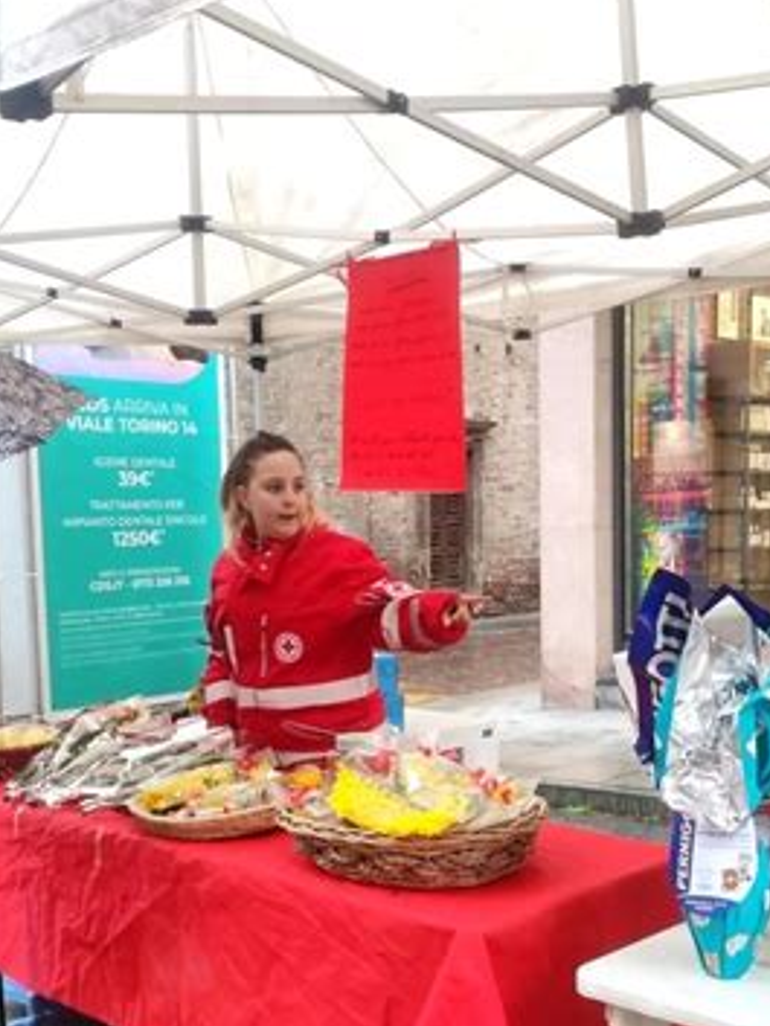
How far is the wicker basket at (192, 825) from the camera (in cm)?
270.9
